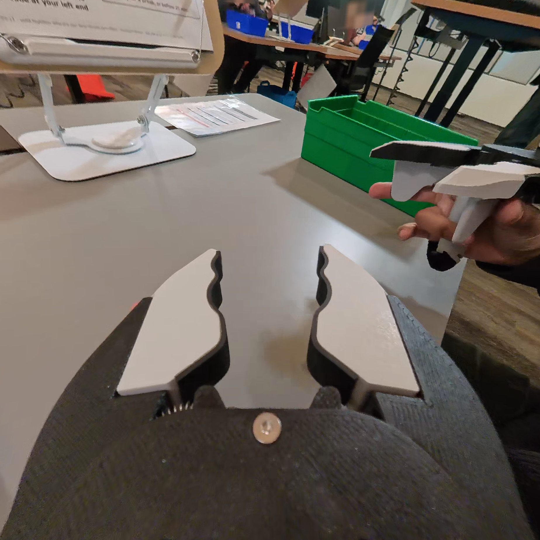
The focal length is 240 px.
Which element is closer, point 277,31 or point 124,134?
point 124,134

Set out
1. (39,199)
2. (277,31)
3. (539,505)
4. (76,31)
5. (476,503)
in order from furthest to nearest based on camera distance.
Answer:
(277,31), (39,199), (76,31), (539,505), (476,503)

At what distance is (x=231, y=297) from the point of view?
243 mm

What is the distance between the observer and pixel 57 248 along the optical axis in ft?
0.805

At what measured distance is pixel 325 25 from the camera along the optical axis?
3.019m

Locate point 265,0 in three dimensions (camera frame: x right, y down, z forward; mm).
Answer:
(-36, -2401, 2078)

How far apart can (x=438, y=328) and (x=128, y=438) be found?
0.305 metres

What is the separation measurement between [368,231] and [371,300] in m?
0.309

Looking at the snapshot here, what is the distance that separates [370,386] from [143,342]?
67 millimetres

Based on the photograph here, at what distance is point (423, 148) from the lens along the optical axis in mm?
220

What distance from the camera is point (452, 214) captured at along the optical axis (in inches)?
8.80

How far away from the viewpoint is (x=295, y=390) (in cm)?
19.3

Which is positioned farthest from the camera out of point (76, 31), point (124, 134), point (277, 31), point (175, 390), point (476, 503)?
point (277, 31)

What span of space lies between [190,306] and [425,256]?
37.1 cm

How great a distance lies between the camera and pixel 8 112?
417 mm

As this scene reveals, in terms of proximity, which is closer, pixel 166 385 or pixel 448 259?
pixel 166 385

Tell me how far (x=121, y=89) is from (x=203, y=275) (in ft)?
11.838

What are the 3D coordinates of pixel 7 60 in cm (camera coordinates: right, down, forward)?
(-24.3, -19.4, 21.9)

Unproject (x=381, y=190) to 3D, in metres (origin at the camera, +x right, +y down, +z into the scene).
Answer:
(0.131, -0.093, 0.273)

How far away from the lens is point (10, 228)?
25.2 cm

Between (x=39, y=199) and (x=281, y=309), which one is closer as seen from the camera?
(x=281, y=309)

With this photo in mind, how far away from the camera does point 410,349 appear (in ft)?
0.229

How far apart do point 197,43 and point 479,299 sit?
1.747 meters
